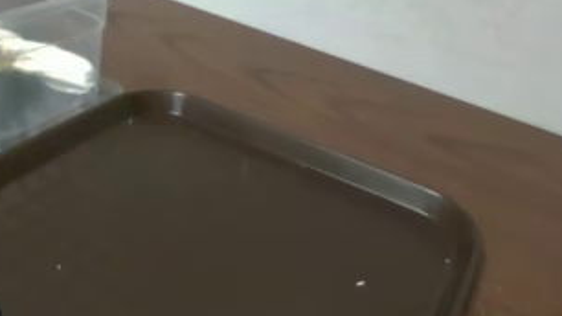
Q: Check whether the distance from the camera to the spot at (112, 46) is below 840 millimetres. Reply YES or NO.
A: YES
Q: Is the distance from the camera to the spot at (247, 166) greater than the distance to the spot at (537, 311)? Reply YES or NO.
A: YES
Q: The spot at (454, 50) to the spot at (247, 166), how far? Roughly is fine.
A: 274 millimetres
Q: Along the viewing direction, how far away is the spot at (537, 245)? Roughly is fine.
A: 421 millimetres
